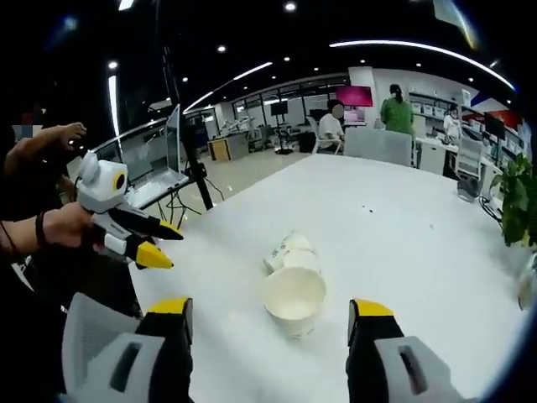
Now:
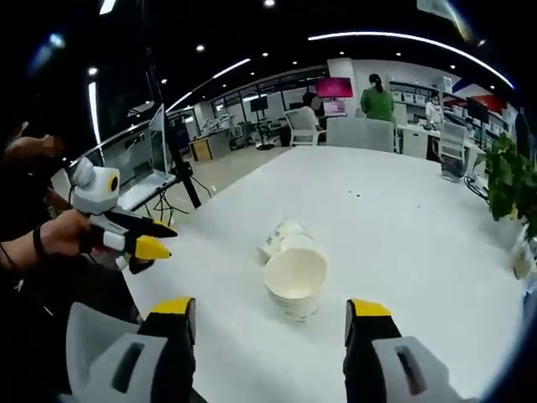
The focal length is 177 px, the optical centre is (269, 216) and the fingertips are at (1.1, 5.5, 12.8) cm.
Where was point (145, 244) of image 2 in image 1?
[146, 253]
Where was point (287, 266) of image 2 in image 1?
[286, 285]
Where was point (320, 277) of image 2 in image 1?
[318, 298]
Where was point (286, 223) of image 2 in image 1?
[292, 237]
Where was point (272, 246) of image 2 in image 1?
[277, 259]
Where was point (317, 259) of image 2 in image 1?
[317, 279]
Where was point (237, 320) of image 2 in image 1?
[236, 329]
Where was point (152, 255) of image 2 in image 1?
[152, 263]
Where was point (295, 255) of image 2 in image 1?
[295, 275]
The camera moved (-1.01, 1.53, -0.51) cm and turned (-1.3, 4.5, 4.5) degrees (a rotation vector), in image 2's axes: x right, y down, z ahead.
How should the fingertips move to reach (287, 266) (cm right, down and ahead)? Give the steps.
In image 1: (286, 285)
Lens distortion: too large to triangulate
Depth ≈ 20.8 cm
Right of the camera ≈ 2.2 cm
Down from the camera ≈ 6.1 cm
Offset = (right, down, depth) - fingertips = (2.2, 6.1, 20.8) - (1.1, 5.5, 12.8) = (1.1, 0.6, 8.0) cm
Would the fingertips close on that exact spot? no
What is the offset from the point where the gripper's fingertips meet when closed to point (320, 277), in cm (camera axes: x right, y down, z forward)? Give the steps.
In image 1: (318, 298)
Lens distortion: too large to triangulate
Depth ≈ 18.2 cm
Right of the camera ≈ 5.7 cm
Down from the camera ≈ 6.8 cm
Offset = (right, down, depth) - fingertips = (5.7, 6.8, 18.2) - (1.1, 5.5, 12.8) = (4.6, 1.3, 5.4) cm
Would the fingertips close on that exact spot? no
